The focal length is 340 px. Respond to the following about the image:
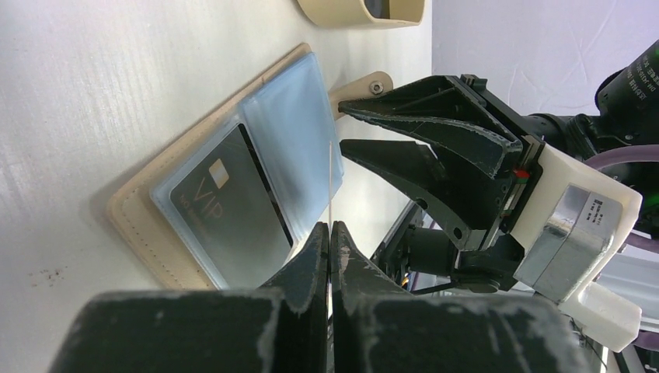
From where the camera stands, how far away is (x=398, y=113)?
226 millimetres

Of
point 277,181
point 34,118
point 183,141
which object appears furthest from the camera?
point 277,181

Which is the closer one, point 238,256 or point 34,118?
point 34,118

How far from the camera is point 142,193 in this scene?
0.121 meters

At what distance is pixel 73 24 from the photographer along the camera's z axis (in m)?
0.099

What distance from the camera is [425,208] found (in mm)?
234

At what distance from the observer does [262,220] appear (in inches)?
6.87

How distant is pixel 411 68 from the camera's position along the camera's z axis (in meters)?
0.467

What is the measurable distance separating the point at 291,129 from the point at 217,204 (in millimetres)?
70

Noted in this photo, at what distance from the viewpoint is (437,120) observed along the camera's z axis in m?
0.200

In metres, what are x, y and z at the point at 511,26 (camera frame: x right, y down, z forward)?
(0.315, -0.288, 0.592)

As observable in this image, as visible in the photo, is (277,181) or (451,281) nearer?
(277,181)

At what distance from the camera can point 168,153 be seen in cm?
12.6

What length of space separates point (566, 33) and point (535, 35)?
47mm

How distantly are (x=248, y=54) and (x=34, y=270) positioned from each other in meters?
0.124

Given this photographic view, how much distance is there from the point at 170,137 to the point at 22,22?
52 mm

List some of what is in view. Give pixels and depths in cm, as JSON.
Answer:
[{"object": "card holder", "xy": [291, 127], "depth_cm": 19.4}, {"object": "black card", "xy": [229, 214], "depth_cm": 15.2}]

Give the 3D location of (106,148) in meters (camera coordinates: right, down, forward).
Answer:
(-0.075, -0.013, 0.110)
